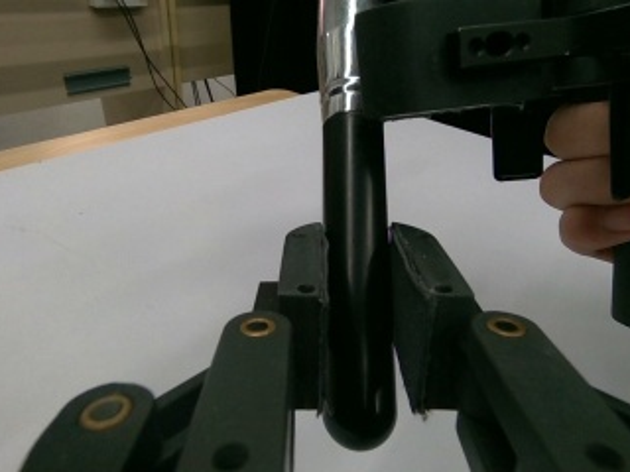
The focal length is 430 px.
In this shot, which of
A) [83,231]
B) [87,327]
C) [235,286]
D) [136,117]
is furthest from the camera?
[136,117]

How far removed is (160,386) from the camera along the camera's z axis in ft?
0.64

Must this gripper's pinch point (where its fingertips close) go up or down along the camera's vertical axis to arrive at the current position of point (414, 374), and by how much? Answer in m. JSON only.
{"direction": "down", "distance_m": 0.018}

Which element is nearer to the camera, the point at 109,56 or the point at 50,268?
the point at 50,268

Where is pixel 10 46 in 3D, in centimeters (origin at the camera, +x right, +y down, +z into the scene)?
(-82.7, -51.6, 114.8)

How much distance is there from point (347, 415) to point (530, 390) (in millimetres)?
37

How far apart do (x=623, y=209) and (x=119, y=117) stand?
196.7 cm

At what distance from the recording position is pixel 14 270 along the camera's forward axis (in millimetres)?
250

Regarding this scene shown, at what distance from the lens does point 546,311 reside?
0.25 meters

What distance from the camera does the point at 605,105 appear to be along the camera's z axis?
0.470ft

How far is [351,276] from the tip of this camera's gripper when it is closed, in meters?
0.03

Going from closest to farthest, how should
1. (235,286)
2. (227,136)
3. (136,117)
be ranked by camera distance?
(235,286) < (227,136) < (136,117)

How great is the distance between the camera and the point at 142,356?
20.6 centimetres

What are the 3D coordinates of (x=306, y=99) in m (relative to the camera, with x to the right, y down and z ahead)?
(-0.012, -0.182, 0.570)

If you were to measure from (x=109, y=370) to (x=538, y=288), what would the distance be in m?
0.25

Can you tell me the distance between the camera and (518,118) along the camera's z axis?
16.2cm

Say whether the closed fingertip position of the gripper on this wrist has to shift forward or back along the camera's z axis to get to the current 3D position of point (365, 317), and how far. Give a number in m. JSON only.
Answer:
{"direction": "back", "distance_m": 0.028}

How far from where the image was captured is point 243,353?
6.4cm

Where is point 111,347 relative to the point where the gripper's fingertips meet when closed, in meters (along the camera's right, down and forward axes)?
(-0.110, 0.048, 0.096)

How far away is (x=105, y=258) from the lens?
0.27 meters

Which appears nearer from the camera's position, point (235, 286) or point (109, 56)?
point (235, 286)

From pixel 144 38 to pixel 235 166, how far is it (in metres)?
1.28

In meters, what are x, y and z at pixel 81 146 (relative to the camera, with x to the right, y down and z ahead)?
(-0.245, -0.094, 0.445)

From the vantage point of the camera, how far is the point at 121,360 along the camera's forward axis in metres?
0.20

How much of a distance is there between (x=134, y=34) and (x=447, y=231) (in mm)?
1412

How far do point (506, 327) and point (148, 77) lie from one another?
5.377ft

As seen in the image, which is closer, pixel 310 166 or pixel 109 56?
pixel 310 166
